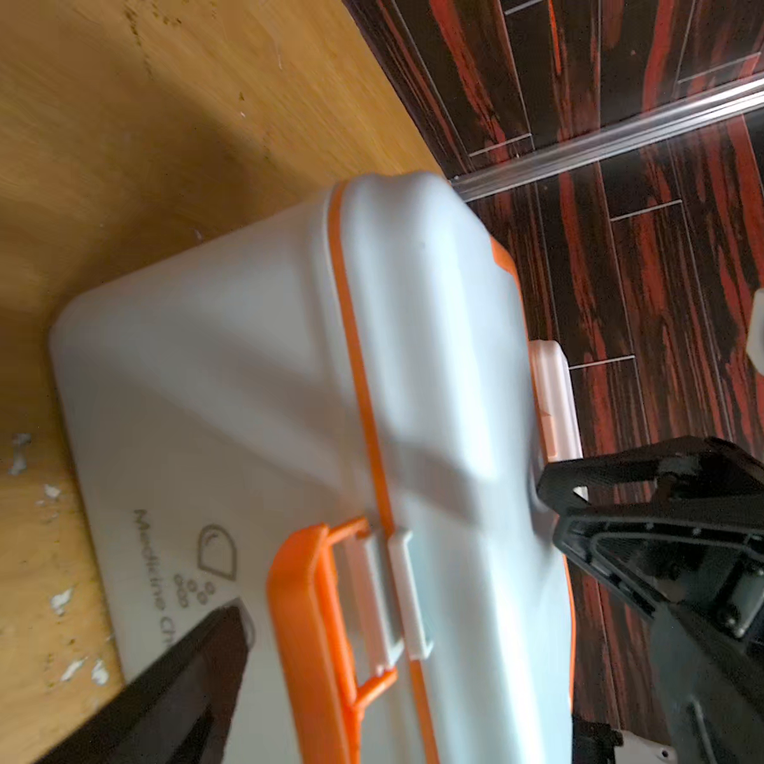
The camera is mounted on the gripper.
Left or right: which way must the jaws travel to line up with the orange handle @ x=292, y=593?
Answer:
Left
